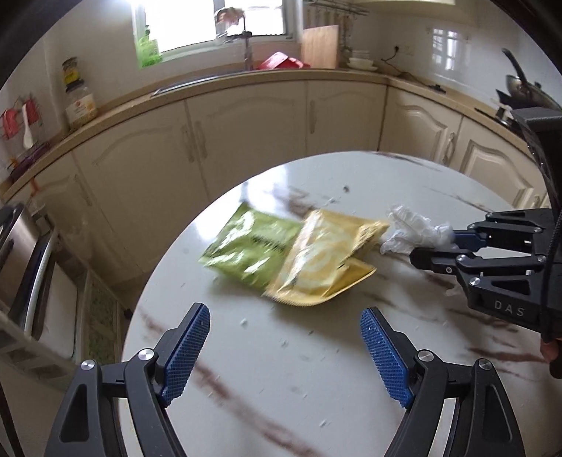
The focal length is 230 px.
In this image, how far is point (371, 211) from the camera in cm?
28.1

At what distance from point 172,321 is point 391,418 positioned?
206 millimetres

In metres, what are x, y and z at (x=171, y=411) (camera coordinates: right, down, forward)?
(-0.090, 0.143, 0.127)

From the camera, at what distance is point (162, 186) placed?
2.596 feet

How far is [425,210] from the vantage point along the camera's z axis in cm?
28.2

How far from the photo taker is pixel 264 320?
0.187 metres

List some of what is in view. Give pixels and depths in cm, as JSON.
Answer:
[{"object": "green packet", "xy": [250, 244], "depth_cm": 22.9}, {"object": "wrap", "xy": [412, 229], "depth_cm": 18.0}, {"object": "yellow packet", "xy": [320, 262], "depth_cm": 19.0}]

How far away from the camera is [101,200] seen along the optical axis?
0.684m

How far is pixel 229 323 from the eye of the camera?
18.6cm

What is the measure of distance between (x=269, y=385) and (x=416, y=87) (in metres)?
1.101

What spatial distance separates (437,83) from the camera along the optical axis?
998 millimetres

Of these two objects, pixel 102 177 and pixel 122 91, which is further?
pixel 122 91

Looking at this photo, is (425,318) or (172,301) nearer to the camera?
(425,318)

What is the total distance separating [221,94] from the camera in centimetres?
67.4

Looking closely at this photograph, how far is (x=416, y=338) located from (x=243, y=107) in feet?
2.677

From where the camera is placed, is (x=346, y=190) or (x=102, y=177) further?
(x=102, y=177)

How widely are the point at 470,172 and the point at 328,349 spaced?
35.54 inches

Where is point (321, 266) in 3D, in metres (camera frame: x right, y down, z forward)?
(0.033, 0.031, 0.188)
